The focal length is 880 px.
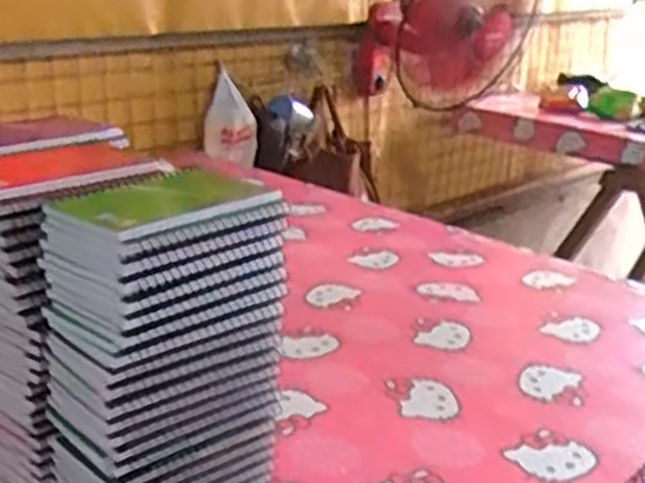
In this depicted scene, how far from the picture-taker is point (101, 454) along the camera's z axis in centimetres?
55.1

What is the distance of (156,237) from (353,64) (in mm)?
1706

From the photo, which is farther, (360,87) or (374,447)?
(360,87)

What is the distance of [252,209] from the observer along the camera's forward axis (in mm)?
563

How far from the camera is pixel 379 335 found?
104.4 centimetres

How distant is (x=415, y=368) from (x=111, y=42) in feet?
3.570

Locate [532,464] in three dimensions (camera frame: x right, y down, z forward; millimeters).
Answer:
(191, 203, 797)

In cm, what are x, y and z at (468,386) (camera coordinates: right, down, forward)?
(15.7, 15.6, 93.8)

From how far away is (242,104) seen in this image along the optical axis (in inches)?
75.69

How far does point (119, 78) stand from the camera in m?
1.744

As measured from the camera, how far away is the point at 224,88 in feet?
6.235

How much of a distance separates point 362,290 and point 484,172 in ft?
5.411

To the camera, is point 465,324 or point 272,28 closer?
point 465,324

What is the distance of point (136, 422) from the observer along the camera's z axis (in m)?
0.545

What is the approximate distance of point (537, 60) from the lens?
2784 mm

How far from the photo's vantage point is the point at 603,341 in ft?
3.487

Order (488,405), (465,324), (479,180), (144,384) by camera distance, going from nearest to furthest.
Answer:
(144,384), (488,405), (465,324), (479,180)

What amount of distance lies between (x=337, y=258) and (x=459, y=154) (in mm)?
1397

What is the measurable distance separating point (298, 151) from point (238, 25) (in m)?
0.323

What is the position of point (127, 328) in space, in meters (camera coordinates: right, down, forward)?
(-0.114, 0.051, 0.515)

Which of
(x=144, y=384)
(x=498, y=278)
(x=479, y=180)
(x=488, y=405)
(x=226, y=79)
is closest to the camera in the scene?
(x=144, y=384)

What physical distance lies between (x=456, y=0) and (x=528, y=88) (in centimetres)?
91.2

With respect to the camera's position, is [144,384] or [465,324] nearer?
[144,384]
